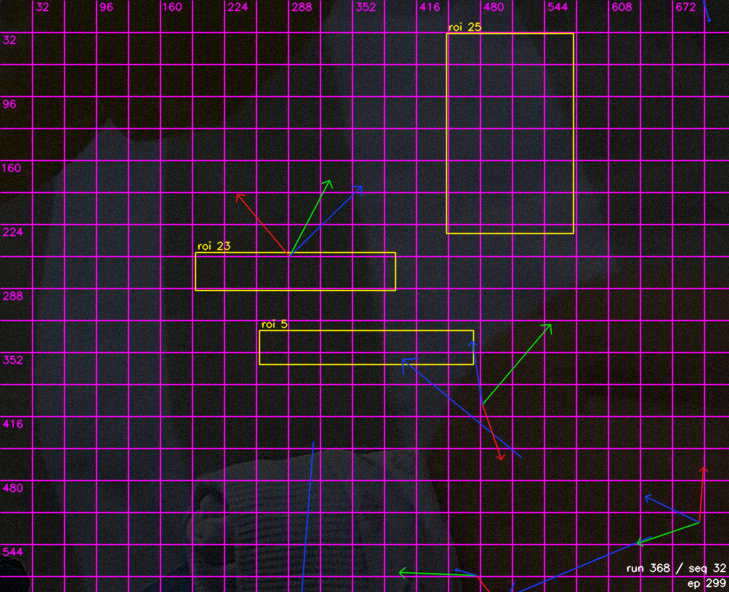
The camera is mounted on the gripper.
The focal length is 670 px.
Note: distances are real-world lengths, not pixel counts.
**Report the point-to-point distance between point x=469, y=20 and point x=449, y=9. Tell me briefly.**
0.9 centimetres

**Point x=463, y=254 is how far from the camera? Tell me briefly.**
17.4 centimetres or so.

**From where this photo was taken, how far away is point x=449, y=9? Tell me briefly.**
19.9 centimetres, roughly.

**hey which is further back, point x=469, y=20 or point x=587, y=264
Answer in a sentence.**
Point x=469, y=20 lies farther out.

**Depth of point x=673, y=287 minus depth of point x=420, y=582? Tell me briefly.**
Close to 2.1 centimetres.

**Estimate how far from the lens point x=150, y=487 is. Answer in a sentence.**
That's 19.3 centimetres.

